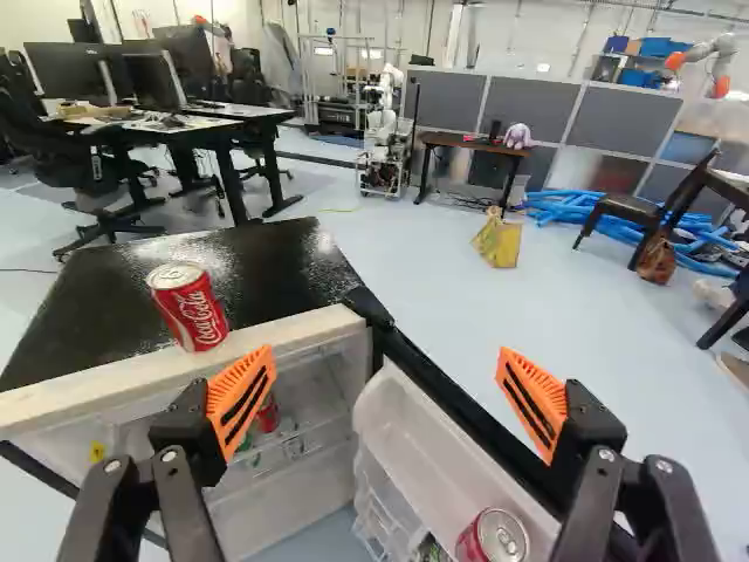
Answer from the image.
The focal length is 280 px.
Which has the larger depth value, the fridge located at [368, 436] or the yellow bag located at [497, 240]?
The yellow bag
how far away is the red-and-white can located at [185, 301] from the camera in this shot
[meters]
0.310 m
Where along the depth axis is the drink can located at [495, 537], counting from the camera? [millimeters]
284 mm
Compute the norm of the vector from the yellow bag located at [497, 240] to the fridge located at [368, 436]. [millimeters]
1947 mm
